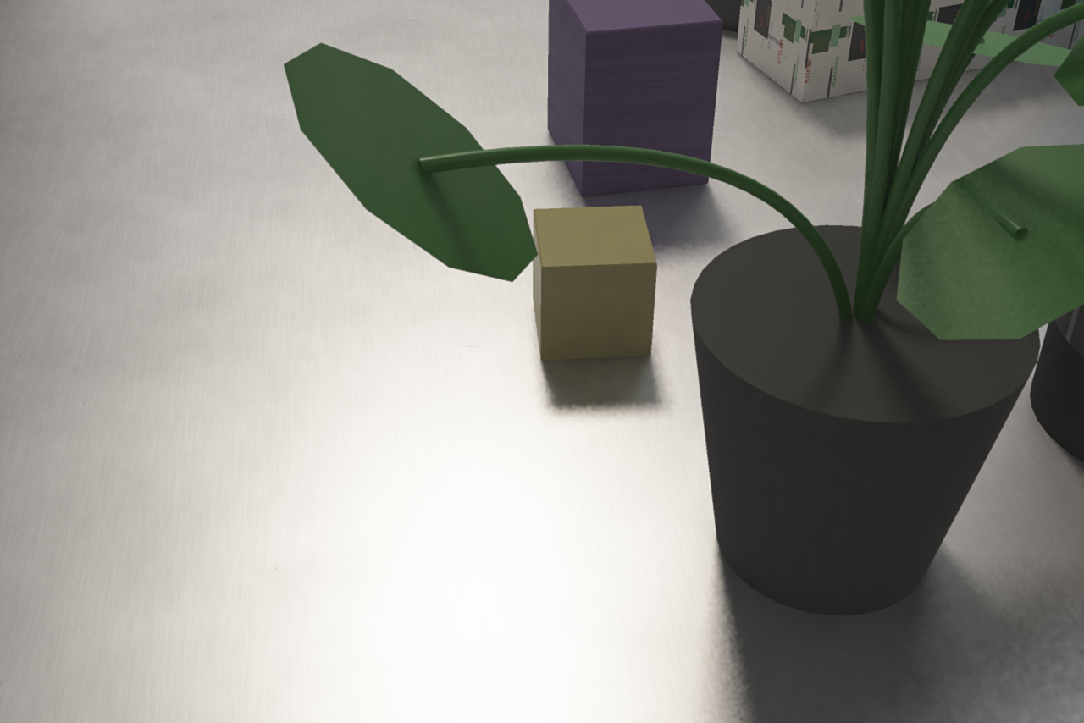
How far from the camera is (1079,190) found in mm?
328

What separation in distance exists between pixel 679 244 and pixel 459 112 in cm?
16.8

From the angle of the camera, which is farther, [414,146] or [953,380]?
[953,380]

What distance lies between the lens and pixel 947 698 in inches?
15.96

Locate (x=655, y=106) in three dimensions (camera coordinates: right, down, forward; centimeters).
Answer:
(5.3, -11.8, 62.2)

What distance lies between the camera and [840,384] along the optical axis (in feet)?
1.237

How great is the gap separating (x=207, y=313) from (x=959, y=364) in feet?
1.036

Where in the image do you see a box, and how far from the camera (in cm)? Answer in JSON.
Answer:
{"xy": [633, 86], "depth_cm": 61.4}

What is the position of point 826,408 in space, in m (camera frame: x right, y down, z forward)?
(0.078, 0.013, 0.368)

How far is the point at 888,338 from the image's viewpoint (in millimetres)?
395

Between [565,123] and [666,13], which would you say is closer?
[666,13]

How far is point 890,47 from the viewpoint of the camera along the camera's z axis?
343 millimetres

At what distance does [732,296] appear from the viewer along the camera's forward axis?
0.412 meters

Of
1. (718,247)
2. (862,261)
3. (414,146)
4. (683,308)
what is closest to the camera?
(414,146)

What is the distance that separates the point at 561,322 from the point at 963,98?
21.3 centimetres

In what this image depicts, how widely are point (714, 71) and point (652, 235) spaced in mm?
81

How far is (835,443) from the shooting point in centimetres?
37.3

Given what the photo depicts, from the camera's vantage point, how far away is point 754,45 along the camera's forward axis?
0.757 m
